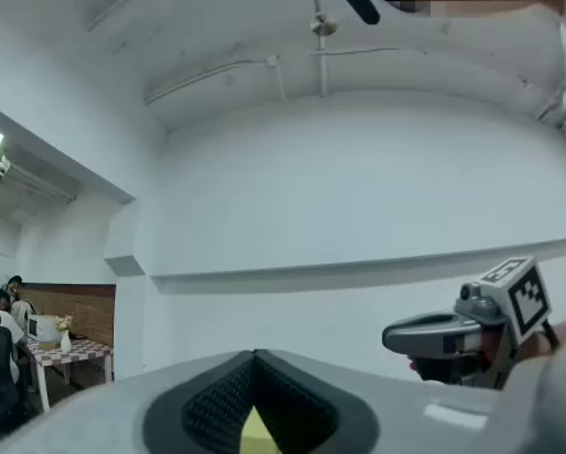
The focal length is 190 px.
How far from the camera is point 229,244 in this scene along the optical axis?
1287 millimetres

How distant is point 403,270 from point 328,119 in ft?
4.31

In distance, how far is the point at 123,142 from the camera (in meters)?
1.30

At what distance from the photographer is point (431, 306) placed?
42.91 inches

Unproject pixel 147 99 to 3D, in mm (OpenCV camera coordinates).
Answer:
(-1285, -1356, 1527)

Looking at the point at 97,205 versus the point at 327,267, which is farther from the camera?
the point at 97,205

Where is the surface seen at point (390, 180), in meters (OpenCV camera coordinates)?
(0.747, -0.334, 1.300)

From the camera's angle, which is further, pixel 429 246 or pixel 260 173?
pixel 260 173

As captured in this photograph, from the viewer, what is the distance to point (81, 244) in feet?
5.50

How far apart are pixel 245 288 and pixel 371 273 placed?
0.88m

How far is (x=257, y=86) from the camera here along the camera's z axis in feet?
5.40

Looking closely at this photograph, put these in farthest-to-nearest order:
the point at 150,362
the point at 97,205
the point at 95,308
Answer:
the point at 97,205
the point at 95,308
the point at 150,362

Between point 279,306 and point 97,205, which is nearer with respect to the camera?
point 279,306

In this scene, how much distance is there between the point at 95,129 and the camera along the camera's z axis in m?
1.02

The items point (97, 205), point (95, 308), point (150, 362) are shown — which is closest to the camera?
point (150, 362)

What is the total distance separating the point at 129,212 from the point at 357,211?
177.0 cm

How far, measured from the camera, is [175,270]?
4.194ft

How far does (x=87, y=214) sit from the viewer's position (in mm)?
1846

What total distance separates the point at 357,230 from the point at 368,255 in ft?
0.55

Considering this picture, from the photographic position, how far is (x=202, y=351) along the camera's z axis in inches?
46.21

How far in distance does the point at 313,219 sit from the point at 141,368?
5.654 feet

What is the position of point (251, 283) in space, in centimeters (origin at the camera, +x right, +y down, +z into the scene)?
(-22.5, 40.2, 132.4)

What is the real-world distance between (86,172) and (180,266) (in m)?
1.02
